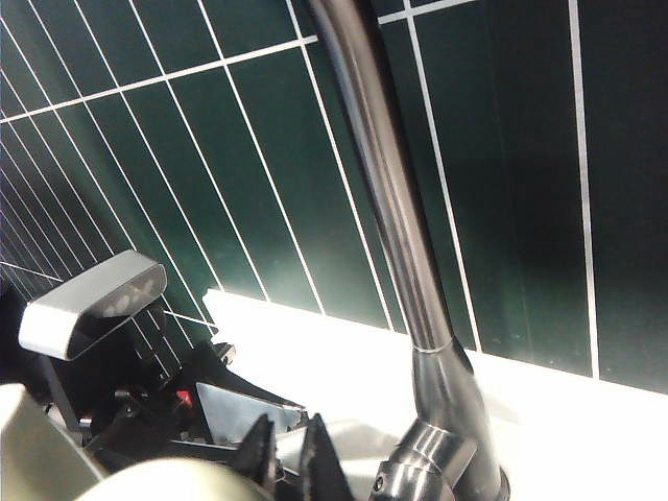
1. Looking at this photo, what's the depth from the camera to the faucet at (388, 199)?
213 mm
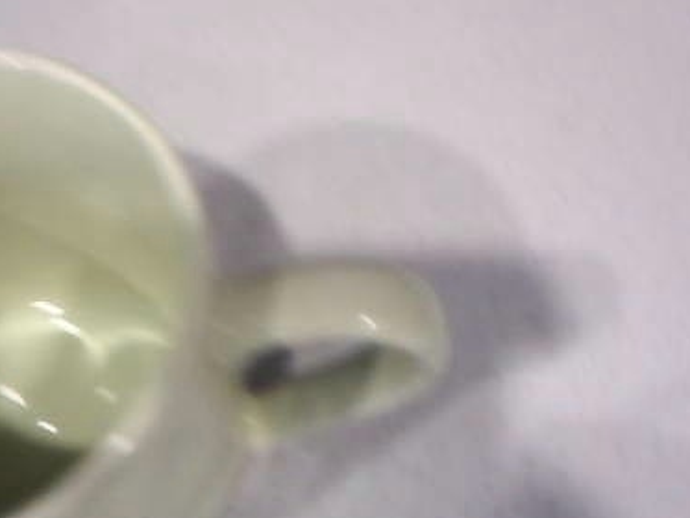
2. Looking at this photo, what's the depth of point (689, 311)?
221 mm
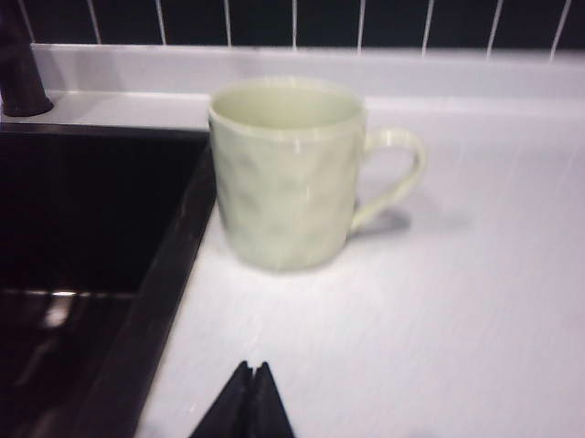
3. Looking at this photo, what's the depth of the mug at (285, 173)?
213 mm
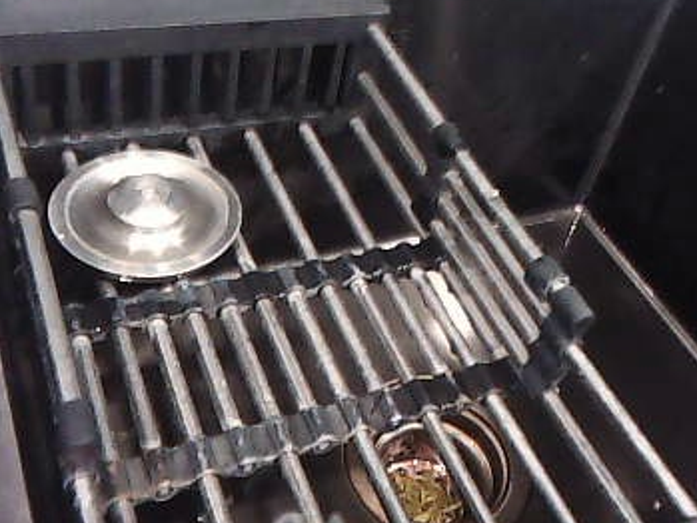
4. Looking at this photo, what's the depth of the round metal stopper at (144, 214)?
419 mm
